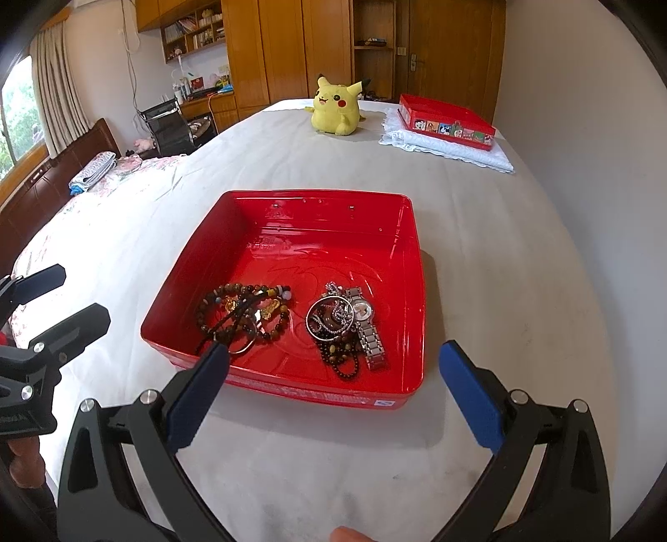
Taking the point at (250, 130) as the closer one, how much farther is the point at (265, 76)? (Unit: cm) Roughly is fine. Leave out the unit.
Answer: 96
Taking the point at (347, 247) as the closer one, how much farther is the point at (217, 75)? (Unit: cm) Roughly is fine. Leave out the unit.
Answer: 177
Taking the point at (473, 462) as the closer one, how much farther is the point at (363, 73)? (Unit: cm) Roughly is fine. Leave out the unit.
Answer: 153
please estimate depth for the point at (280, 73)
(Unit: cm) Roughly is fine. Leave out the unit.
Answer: 161
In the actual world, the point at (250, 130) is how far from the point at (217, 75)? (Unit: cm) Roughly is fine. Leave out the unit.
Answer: 262
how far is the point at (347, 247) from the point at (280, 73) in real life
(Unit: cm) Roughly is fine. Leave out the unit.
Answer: 211
